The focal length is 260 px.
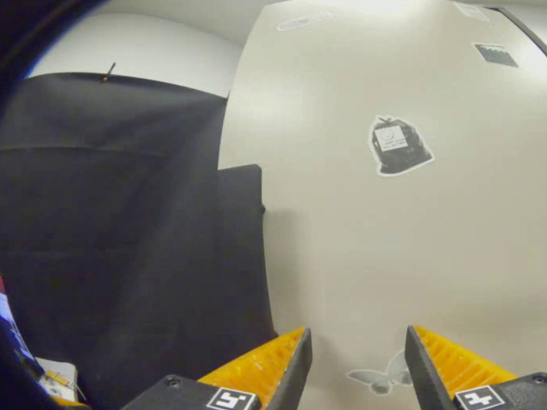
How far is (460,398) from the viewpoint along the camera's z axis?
42 mm

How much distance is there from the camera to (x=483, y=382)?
4.9cm

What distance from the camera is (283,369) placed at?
9.7 cm

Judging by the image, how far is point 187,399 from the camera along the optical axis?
2.41 inches

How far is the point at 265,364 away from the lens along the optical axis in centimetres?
10.1

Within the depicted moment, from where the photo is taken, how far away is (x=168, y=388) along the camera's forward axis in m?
0.066

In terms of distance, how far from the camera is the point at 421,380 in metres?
0.078

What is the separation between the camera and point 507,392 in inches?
1.31

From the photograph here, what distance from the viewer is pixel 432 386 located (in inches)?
2.43
